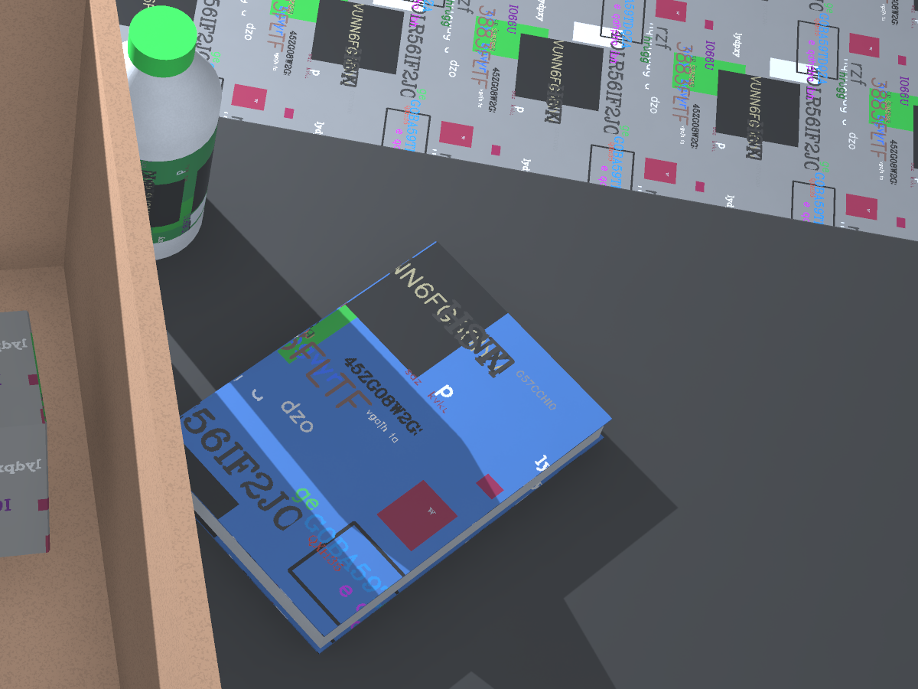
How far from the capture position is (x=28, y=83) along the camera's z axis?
3.763 feet

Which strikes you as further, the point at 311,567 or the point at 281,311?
the point at 281,311

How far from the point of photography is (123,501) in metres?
1.105

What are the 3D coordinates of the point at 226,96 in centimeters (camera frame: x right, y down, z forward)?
(-19.5, -20.8, 225.4)

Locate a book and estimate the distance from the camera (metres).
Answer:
(380, 443), 1.237 metres

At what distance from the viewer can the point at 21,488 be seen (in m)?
1.128

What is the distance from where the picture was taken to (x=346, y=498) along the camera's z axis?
1.219 m

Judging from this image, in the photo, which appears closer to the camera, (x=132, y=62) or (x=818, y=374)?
(x=132, y=62)

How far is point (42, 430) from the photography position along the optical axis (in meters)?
1.110

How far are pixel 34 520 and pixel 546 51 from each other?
1.266 metres

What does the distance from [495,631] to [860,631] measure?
173mm

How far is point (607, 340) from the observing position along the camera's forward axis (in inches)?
51.59

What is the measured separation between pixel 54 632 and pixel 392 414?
0.186m

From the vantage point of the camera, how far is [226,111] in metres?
2.246

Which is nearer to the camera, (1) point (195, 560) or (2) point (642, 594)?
(1) point (195, 560)

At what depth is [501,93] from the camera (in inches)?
90.73

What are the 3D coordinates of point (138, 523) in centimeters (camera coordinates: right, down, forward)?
(-12.6, 7.0, 105.9)

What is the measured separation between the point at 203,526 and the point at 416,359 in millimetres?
130
